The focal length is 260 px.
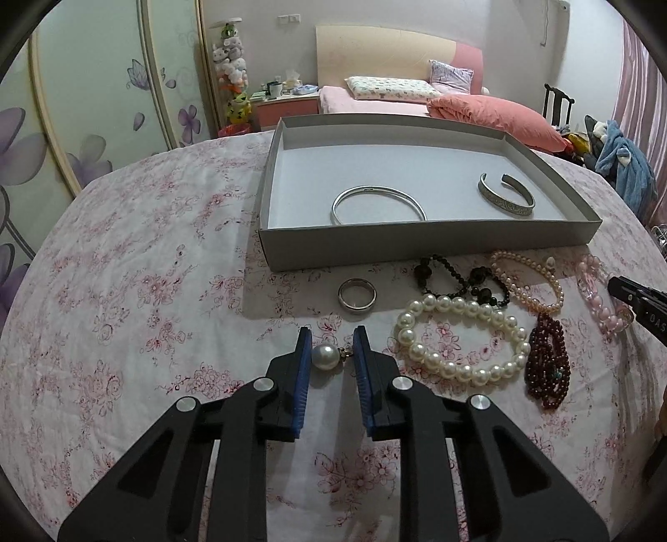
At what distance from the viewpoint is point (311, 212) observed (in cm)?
19.5

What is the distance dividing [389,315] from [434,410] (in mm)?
77

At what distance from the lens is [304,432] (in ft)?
0.33

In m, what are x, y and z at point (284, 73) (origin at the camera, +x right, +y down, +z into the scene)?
(-0.386, -1.584, 1.593)

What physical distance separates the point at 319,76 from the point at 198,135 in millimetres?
1034

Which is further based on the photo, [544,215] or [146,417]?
[544,215]

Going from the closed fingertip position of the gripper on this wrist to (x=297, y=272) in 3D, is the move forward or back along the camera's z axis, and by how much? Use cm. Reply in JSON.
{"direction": "forward", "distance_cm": 2.8}

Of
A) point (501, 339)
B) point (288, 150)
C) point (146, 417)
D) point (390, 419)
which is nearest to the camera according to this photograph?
point (390, 419)

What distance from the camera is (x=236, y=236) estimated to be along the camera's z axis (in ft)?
0.59

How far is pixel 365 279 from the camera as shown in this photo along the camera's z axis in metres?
0.15

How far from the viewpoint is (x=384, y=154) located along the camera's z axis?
0.26 m

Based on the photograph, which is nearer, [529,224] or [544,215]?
[529,224]

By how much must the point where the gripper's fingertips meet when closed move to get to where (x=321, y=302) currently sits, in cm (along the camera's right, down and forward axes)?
(-0.6, -1.7, 1.4)

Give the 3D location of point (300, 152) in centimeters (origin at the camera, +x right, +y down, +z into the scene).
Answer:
(-3.6, -13.2, 26.5)

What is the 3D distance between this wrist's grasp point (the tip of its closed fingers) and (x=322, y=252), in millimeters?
49

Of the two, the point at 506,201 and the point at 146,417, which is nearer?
the point at 146,417

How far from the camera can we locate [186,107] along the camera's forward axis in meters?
1.24

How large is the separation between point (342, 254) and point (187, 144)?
1.72m

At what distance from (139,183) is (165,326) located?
251mm

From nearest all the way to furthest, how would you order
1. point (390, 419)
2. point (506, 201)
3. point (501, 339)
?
point (390, 419)
point (501, 339)
point (506, 201)

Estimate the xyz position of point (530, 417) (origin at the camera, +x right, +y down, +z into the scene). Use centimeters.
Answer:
(10.9, 8.1, 9.2)

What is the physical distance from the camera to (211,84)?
1488 mm

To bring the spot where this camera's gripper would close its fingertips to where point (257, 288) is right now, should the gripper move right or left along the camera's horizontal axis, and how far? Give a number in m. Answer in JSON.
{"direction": "left", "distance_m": 0.045}

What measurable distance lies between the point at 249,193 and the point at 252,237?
61 mm

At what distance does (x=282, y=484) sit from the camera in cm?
8.3

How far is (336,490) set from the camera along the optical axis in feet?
0.27

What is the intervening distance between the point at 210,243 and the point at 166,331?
7.5 cm
